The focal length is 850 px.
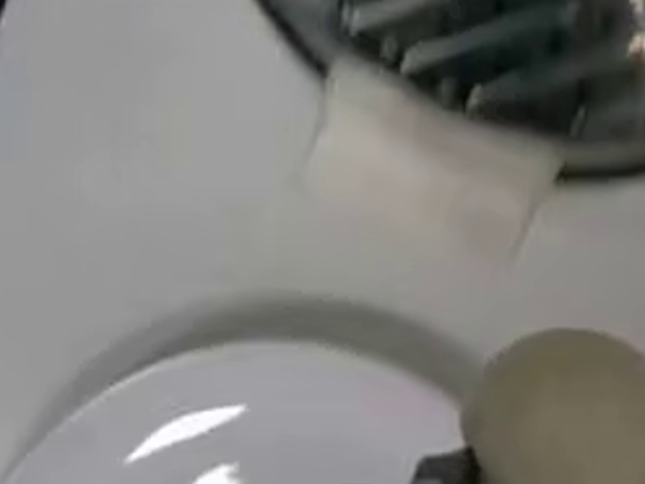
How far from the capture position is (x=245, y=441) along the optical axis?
1.578 ft

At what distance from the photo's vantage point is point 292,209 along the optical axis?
19.66 inches

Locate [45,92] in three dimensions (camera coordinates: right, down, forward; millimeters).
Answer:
(-146, -81, 520)

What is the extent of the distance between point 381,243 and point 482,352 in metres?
0.085

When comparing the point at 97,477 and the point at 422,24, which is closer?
the point at 422,24

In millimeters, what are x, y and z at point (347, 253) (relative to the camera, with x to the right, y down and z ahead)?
(16, 7, 494)

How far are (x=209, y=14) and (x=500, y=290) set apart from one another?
22.7 cm

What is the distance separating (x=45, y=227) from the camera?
0.514m

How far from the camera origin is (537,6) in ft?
1.136

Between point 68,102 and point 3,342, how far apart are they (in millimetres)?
135

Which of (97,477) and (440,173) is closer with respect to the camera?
(440,173)

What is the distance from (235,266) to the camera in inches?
19.71

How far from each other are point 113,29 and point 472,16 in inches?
9.57

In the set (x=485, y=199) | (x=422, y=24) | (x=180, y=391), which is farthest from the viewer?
(x=180, y=391)

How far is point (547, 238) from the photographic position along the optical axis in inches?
18.97

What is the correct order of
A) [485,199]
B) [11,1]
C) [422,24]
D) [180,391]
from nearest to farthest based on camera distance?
[485,199]
[422,24]
[180,391]
[11,1]

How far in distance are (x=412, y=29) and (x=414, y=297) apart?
0.181 meters

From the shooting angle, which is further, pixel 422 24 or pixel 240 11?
pixel 240 11

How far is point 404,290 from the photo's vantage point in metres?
0.489

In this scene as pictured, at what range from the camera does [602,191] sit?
48.0 centimetres

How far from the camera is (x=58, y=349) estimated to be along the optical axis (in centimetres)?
50.8

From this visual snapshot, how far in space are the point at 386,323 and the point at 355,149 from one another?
209 mm

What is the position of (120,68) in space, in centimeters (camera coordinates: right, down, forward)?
(-10.7, -9.6, 51.7)
